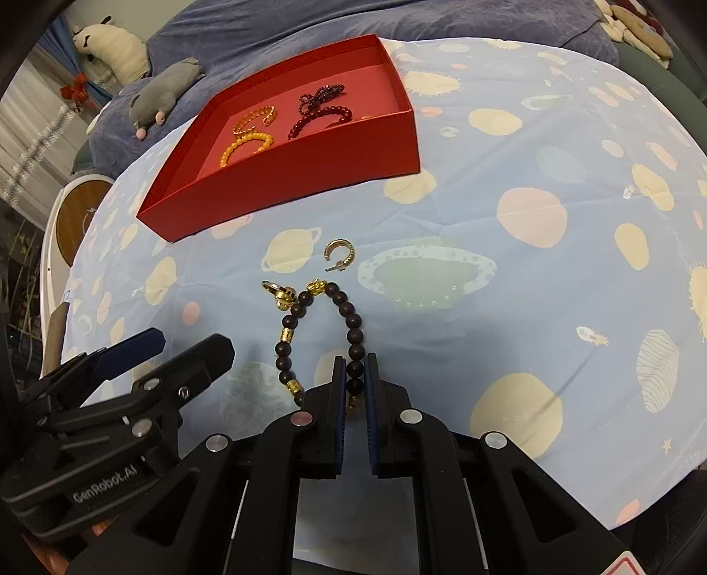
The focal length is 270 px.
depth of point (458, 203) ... 5.9 inches
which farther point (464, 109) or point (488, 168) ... Point (464, 109)
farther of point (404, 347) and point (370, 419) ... Point (404, 347)
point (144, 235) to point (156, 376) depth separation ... 7.1 inches
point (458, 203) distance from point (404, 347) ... 3.6 inches
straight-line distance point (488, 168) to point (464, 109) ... 3.3 inches
